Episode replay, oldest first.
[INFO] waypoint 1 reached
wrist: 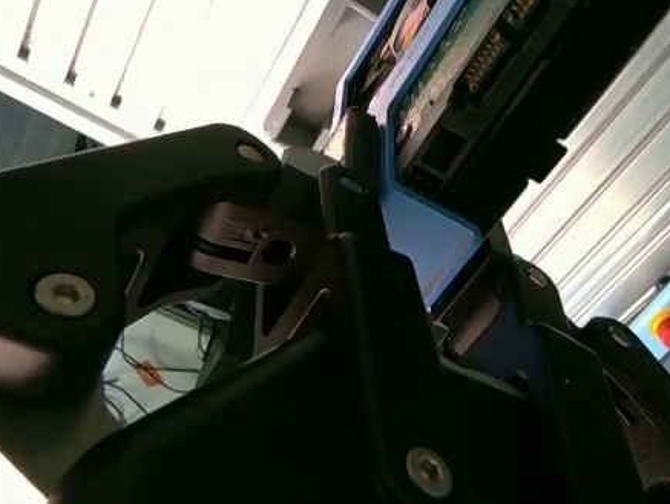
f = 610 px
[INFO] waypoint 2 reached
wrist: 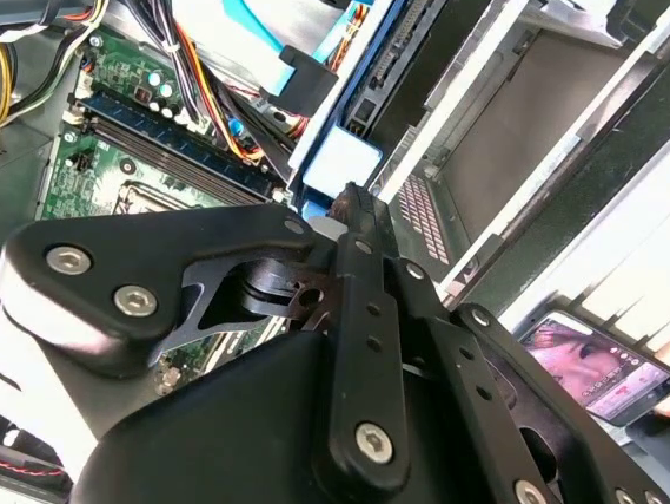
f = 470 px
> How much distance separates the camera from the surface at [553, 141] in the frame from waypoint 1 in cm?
Approximately 12.2 centimeters.
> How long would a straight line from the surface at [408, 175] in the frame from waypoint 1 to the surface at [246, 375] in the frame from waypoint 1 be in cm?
Approximately 7.0 centimeters.
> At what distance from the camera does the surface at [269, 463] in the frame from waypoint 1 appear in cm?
Approximately 6.7 centimeters.
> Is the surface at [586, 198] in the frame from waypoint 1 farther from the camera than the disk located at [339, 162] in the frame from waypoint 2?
Yep.
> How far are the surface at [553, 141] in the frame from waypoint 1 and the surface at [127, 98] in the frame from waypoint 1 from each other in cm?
Approximately 46.1 centimeters.
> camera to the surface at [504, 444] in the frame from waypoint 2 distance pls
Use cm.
Approximately 7.4 centimeters.
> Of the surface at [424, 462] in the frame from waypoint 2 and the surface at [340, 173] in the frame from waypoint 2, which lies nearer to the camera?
The surface at [424, 462] in the frame from waypoint 2.
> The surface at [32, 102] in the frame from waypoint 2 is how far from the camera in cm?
Approximately 30.7 centimeters.
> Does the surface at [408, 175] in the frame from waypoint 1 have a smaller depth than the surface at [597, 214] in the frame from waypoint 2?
Yep.
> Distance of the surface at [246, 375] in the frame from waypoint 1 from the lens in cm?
Approximately 7.7 centimeters.
